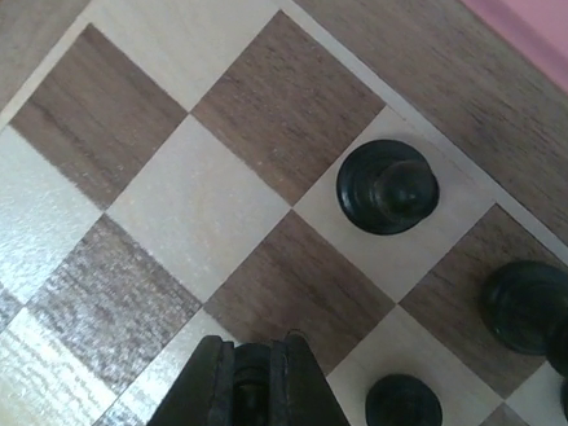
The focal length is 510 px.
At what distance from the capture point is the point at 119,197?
11.2cm

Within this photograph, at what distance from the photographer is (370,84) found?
0.107 meters

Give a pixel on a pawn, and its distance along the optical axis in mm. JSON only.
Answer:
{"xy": [388, 187], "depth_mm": 80}

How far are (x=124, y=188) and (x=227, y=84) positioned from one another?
0.106 feet

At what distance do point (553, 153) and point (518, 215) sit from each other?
0.015 meters

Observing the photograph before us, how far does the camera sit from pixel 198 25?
0.351 feet

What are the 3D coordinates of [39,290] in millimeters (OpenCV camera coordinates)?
(-57, 18, 115)

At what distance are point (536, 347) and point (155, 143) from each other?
0.087m

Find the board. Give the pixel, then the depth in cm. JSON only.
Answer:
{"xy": [158, 206], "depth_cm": 11.2}

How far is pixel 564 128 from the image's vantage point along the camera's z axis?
107 millimetres

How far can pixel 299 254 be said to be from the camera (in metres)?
0.111

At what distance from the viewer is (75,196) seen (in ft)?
0.368

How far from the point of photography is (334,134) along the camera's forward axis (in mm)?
108

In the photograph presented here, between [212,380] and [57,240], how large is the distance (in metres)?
0.061

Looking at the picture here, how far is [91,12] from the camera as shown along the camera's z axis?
108mm

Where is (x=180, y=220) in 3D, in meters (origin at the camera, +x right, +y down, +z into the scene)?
(-0.023, 0.002, 0.112)
